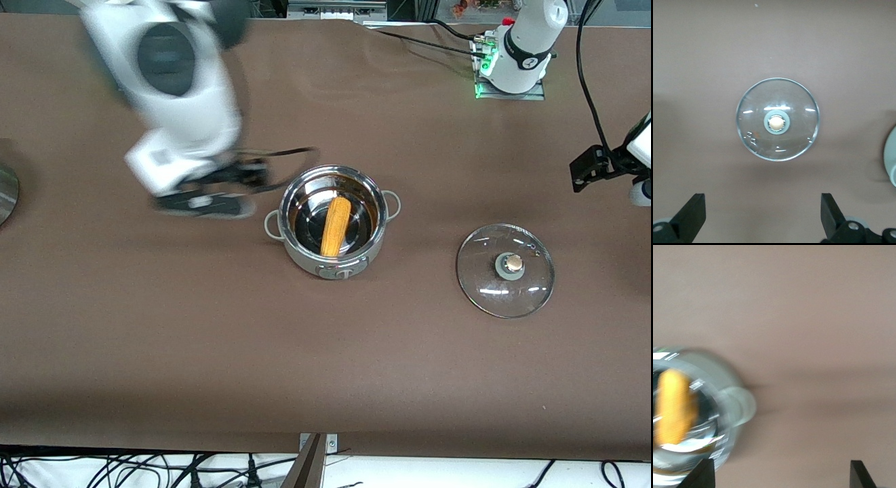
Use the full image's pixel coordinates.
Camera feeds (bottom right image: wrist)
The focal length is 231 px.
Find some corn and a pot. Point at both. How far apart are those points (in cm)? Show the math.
Corn: at (676, 407), depth ~ 44.4 cm
Pot: at (724, 390), depth ~ 42.8 cm
Difference in the image plane ~ 10.4 cm
Depth difference = 44.4 - 42.8 = 1.6 cm
Distance = sqrt(difference in the image plane**2 + depth difference**2) = sqrt(10.4**2 + 1.6**2) = 10.5 cm
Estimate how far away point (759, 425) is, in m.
0.542
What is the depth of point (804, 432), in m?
0.555
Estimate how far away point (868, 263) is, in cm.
47.4
